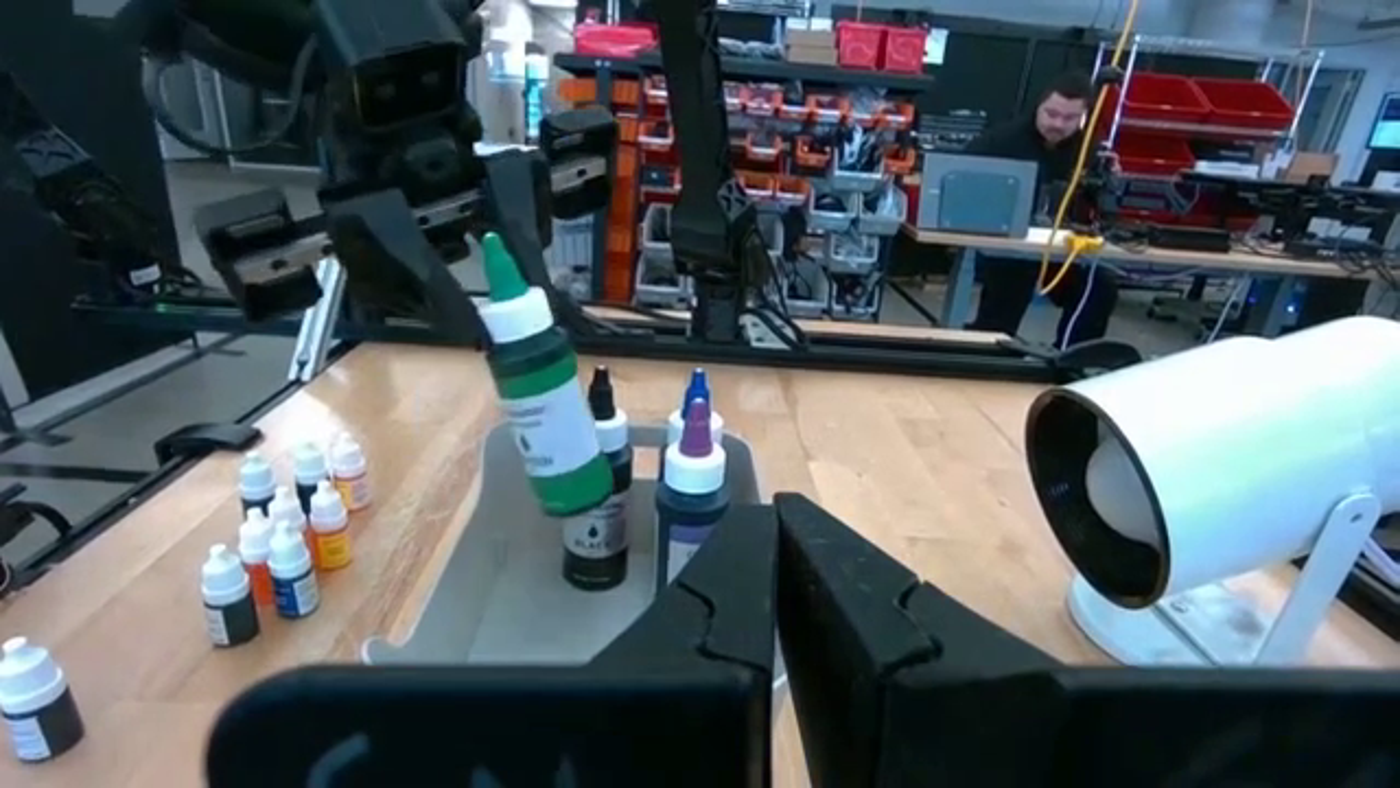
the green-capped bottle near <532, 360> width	0.032 metres.
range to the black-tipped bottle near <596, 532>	0.359 metres.
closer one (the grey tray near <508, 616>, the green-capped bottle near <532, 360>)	The green-capped bottle.
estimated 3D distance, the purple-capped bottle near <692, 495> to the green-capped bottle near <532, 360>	0.093 metres.
